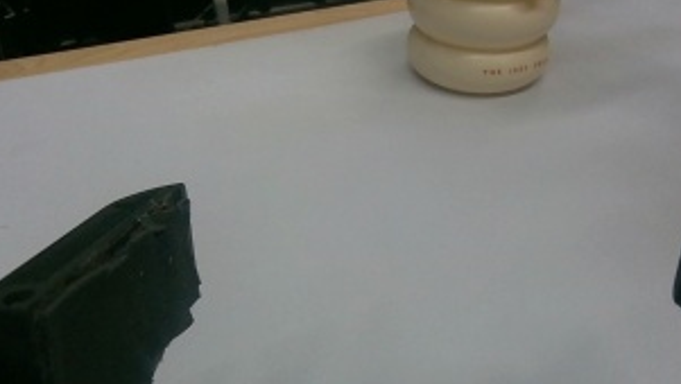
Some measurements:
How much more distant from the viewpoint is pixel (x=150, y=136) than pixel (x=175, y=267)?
~0.231 m.
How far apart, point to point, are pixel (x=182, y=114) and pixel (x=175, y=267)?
~0.269 m.
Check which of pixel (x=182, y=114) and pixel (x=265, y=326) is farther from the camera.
Pixel (x=182, y=114).
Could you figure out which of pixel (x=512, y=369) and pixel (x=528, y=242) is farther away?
Pixel (x=528, y=242).
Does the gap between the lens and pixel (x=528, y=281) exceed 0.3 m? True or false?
False.
